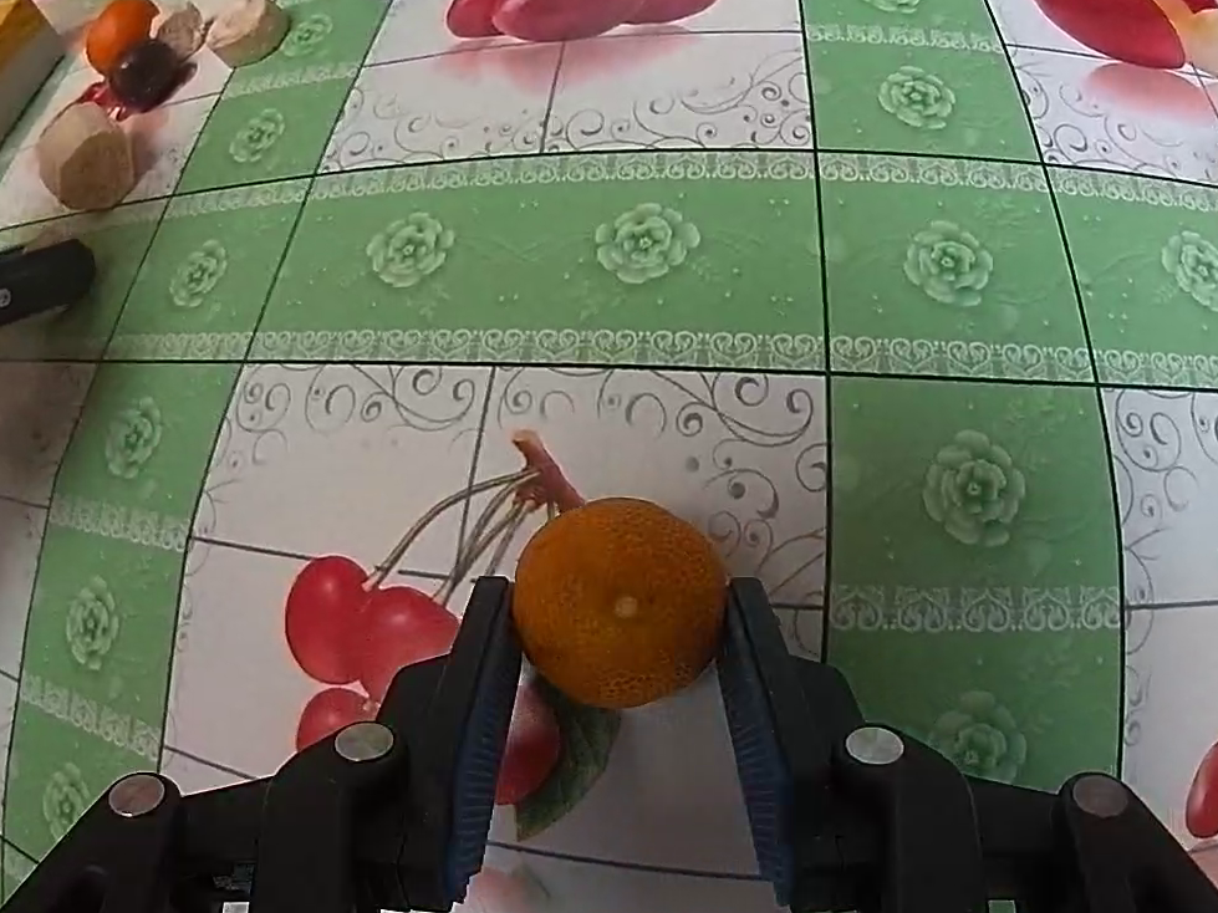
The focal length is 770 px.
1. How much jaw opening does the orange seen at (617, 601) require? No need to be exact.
About 3 cm
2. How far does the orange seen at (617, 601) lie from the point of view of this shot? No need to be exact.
About 10 cm
